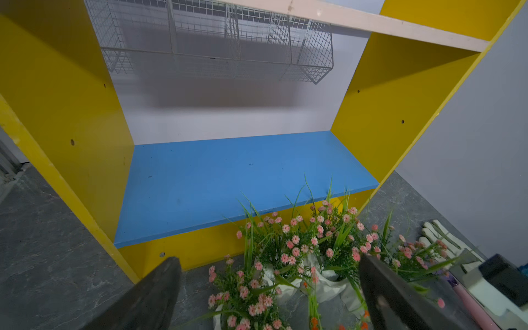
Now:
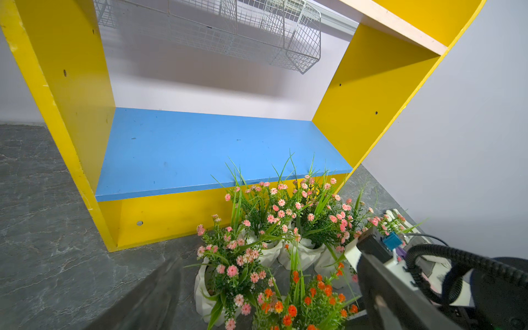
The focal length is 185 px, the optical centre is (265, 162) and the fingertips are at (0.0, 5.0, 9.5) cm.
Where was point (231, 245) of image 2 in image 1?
[242, 293]
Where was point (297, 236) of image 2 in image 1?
[315, 277]
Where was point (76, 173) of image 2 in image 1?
[93, 228]
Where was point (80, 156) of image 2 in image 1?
[94, 214]
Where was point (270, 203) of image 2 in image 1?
[284, 238]
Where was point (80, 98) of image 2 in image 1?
[91, 158]
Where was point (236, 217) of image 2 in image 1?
[249, 254]
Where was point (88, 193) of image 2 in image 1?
[107, 243]
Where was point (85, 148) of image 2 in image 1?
[99, 204]
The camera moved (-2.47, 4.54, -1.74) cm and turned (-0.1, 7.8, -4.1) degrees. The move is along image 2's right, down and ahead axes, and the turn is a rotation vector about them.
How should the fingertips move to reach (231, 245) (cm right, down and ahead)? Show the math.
In image 1: (242, 293)
Lens distortion: small
Without the rotation = (242, 293) rotated by (0.1, -7.8, 4.1) degrees = (206, 294)
Parallax in y = 294 - 245 = 49 px
Pixels from centre = 294 - 162 = 132 px
Depth = (focal length * move down - pixels from centre * move ahead) / parallax = (185 * 4.54 - 132 * (-1.74)) / 49 = (839.9 - (-229.68)) / 49 = 1069.58 / 49 = 21.8 cm
Right of the camera: about -4.1 cm
Down from the camera: about 9.2 cm
Offset = (right, down, depth) - fingertips = (-4.1, 9.2, 21.8) - (0.0, 5.0, 9.5) = (-4.1, 4.2, 12.3) cm
Would the fingertips close on that exact spot? no
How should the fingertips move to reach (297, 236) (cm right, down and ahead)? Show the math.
In image 1: (315, 277)
Lens distortion: small
Without the rotation = (315, 277) rotated by (0.1, -7.8, 4.1) degrees = (281, 276)
Parallax in y = 276 - 236 = 40 px
Pixels from centre = 276 - 162 = 114 px
Depth = (focal length * move down - pixels from centre * move ahead) / parallax = (185 * 4.54 - 114 * (-1.74)) / 40 = (839.9 - (-198.36)) / 40 = 1038.26 / 40 = 26.0 cm
Right of the camera: about 4.4 cm
Down from the camera: about 9.7 cm
Offset = (right, down, depth) - fingertips = (4.4, 9.7, 26.0) - (0.0, 5.0, 9.5) = (4.4, 4.7, 16.5) cm
Would the fingertips close on that exact spot? no
